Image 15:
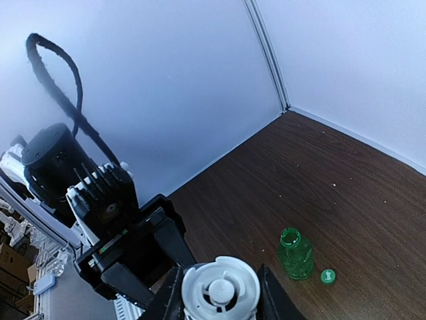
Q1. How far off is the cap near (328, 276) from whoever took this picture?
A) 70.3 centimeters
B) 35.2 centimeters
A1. B

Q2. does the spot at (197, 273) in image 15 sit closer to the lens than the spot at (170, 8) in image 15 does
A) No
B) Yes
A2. B

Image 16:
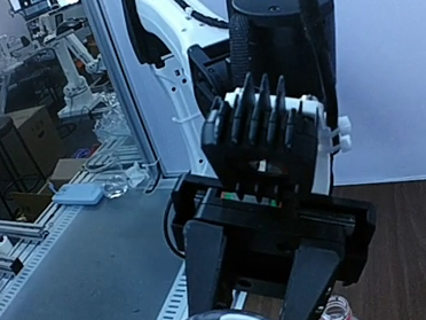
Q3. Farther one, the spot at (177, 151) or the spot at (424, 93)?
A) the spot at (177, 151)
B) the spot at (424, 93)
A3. A

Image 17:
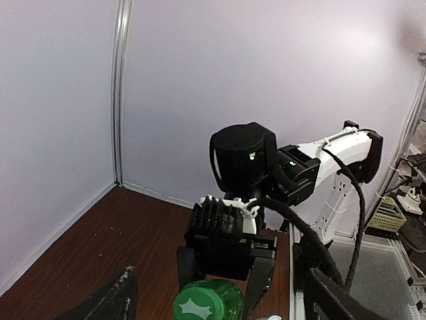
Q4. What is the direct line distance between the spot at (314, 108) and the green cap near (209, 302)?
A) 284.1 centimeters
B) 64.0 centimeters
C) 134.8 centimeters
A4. B

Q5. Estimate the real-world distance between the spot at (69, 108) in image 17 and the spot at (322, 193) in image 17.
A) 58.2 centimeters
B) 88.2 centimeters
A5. B

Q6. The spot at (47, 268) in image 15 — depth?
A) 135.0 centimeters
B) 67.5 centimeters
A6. B

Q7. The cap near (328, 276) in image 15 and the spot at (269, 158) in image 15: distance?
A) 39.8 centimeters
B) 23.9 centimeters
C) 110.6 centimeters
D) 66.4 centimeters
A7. A

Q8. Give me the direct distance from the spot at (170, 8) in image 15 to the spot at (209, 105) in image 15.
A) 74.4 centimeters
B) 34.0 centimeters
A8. B

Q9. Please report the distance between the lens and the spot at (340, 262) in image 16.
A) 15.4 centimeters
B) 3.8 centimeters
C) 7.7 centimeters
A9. A

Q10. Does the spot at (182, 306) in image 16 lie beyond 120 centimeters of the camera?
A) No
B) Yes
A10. A

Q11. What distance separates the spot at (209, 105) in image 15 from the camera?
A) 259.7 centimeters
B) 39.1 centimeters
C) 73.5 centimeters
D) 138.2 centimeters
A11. C

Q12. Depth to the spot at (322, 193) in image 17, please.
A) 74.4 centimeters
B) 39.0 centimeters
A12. A

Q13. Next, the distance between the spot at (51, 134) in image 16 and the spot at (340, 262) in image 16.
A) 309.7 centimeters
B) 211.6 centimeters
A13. A

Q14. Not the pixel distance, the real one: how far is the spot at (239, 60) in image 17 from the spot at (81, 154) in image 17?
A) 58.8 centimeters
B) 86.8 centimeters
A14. A

